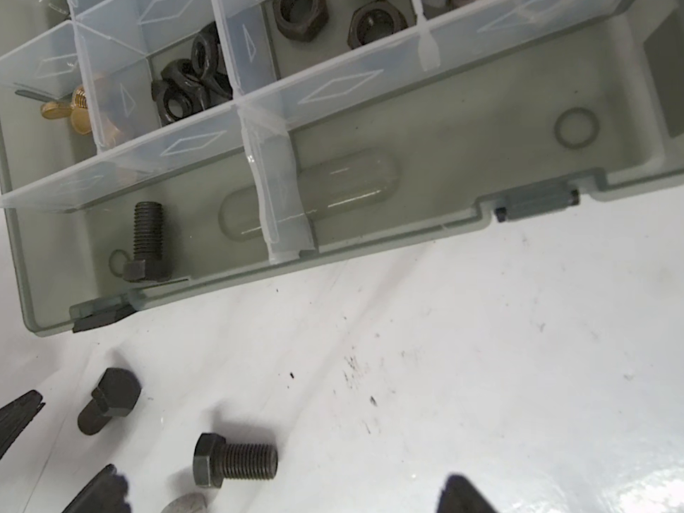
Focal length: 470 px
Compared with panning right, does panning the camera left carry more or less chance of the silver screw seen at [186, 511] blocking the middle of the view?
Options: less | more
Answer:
more
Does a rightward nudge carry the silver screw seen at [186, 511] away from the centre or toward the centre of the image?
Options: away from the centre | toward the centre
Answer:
toward the centre
